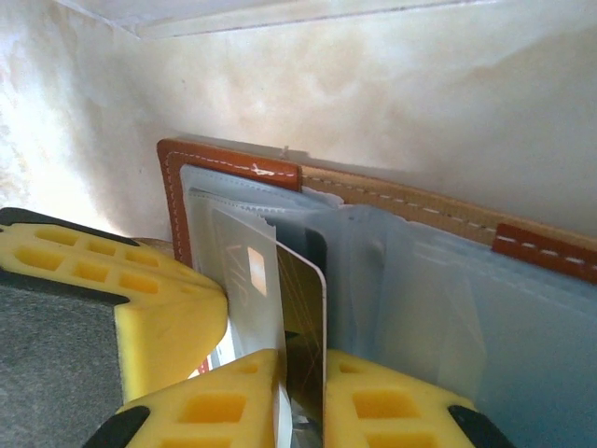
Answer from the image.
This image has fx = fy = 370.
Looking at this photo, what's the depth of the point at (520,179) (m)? I'd say 0.060m.
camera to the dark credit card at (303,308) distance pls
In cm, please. Its depth is about 8.1cm.
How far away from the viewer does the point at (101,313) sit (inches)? It's about 3.2in away.
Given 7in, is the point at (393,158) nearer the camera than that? yes
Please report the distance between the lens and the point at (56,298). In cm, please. That's 7.6cm.
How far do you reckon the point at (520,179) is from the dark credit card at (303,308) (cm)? About 4.9cm apart.
